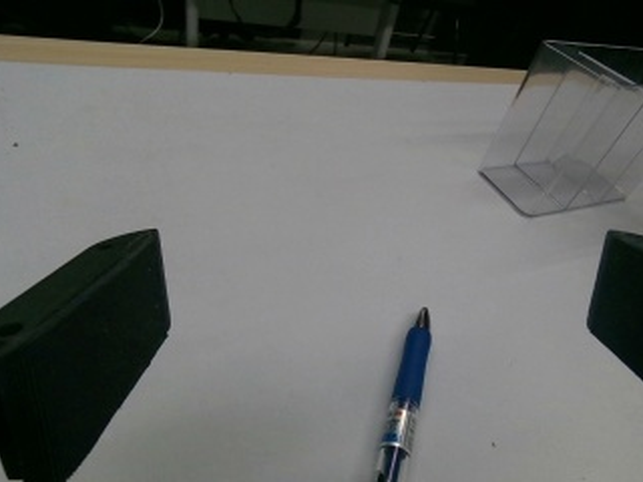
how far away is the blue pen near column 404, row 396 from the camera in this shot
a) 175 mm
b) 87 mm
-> a) 175 mm
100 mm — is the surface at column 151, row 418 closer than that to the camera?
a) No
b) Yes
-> a) No
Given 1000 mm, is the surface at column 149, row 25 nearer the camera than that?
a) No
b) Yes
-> a) No
